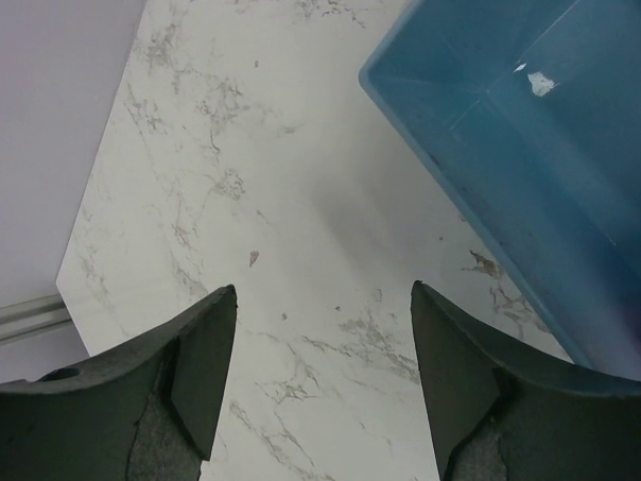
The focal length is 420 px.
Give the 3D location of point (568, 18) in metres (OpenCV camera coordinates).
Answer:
(0.076, -0.068, 0.125)

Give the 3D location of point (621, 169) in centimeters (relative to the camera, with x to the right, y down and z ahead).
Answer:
(9.0, -2.1, 12.2)

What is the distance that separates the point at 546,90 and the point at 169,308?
27.6 cm

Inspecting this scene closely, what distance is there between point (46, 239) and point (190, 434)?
0.372 meters

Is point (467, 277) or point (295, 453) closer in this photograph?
point (467, 277)

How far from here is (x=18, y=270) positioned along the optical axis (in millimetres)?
405

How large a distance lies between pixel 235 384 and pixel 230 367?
0.012 meters

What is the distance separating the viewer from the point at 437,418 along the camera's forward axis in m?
0.115

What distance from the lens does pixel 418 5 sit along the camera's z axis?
0.299 feet

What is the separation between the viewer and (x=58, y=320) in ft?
1.549

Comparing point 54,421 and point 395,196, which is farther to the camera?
point 395,196

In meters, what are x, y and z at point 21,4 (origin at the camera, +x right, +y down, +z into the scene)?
(-0.162, -0.127, 0.227)

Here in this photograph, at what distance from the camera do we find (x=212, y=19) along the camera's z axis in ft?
0.741

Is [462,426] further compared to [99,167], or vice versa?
[99,167]

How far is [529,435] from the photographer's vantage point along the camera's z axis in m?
0.062

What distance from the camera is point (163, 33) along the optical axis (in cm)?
25.6

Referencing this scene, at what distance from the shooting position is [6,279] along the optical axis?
40.6cm

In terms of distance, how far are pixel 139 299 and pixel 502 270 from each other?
28.6cm

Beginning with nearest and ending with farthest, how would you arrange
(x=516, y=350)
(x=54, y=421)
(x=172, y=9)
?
(x=54, y=421)
(x=516, y=350)
(x=172, y=9)

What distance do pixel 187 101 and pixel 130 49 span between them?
0.074 metres

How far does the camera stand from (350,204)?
0.625ft

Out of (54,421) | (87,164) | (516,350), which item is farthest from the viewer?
(87,164)

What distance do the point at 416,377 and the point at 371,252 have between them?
5.9 centimetres
